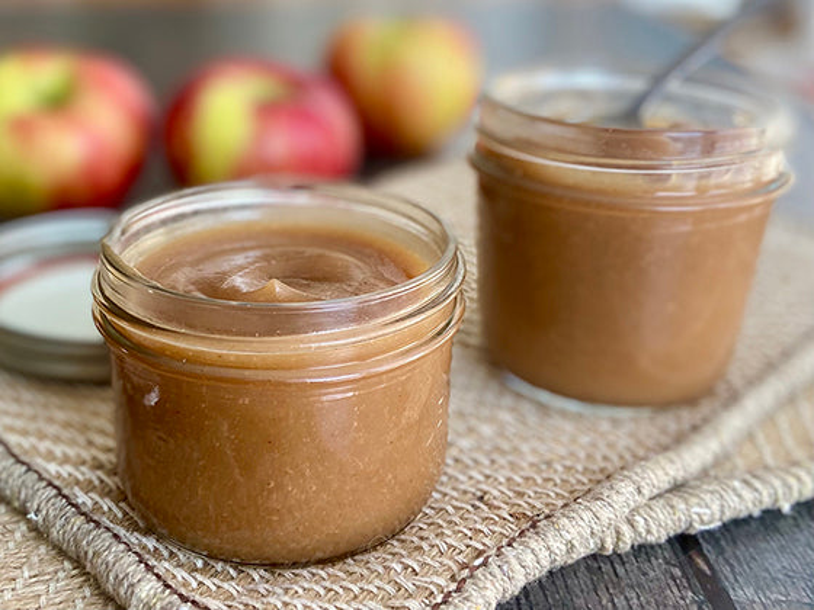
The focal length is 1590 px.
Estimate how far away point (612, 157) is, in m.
0.343
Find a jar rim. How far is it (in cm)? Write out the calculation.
Pixel: (285, 192)
Endpoints: (108, 233), (457, 244)
Size in pixels = √((457 - 108)² + (244 - 233)²) = 349 px
Actual size ≈ 7.6 cm
Depth = focal length × actual size / size in pixels = 1590 × 7.6 / 349 = 34.6 cm
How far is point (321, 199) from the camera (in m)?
0.346
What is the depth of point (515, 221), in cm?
35.9
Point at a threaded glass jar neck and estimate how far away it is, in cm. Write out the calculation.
Pixel: (278, 315)
Endpoints: (101, 266), (461, 263)
Size in pixels = √((461 - 101)² + (266 - 263)²) = 360 px
Actual size ≈ 7.0 cm
Depth = focal length × actual size / size in pixels = 1590 × 7.0 / 360 = 30.9 cm
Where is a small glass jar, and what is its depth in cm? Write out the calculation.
Pixel: (279, 384)
Endpoints: (253, 561), (308, 186)
Size in pixels = √((308 - 253)² + (561 - 186)²) = 379 px
Actual size ≈ 7.2 cm
Depth = focal length × actual size / size in pixels = 1590 × 7.2 / 379 = 30.2 cm
